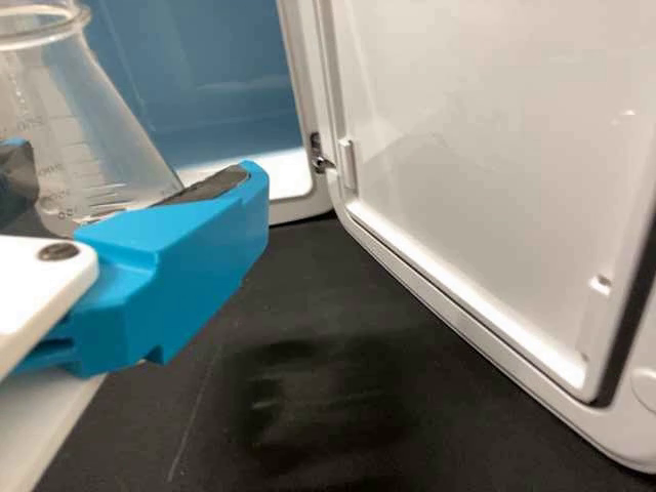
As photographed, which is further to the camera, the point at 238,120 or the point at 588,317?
the point at 238,120

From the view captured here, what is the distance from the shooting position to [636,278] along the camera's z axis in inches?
5.43

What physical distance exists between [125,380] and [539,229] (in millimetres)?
243

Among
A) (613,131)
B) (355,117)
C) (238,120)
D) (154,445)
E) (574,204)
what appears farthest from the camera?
(238,120)

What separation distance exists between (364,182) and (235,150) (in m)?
0.213

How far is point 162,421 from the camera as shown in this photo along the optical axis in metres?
0.244

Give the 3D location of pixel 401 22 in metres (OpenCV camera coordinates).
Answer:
(0.035, -0.101, 0.203)

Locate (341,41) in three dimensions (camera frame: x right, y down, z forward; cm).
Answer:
(1.0, -11.8, 25.7)

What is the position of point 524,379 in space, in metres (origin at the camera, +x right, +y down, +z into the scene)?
(0.092, 0.061, 0.207)

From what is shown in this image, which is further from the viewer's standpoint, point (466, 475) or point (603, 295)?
point (466, 475)

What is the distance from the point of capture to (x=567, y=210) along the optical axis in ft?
0.507

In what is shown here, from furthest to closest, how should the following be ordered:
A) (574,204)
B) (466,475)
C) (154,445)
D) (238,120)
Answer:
(238,120)
(154,445)
(466,475)
(574,204)

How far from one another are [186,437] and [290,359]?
6.8 cm

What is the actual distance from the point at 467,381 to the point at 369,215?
12.5 centimetres

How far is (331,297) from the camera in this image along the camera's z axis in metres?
0.300

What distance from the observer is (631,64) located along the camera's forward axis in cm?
11.8

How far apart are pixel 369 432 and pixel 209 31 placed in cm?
44.0

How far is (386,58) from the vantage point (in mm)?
223

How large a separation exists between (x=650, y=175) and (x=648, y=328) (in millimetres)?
50

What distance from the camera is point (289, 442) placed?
22.1 cm

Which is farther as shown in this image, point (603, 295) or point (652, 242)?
point (603, 295)

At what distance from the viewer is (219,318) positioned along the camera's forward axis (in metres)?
0.304

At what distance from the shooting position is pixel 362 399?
0.766ft
